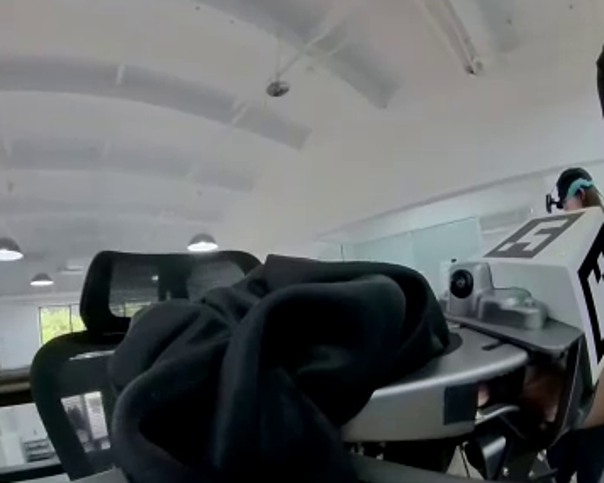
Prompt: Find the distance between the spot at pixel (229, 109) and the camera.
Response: Approximately 11.4ft.

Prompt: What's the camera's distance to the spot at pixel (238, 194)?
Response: Approximately 17.5ft.

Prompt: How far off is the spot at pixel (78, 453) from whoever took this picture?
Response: Approximately 0.7ft.

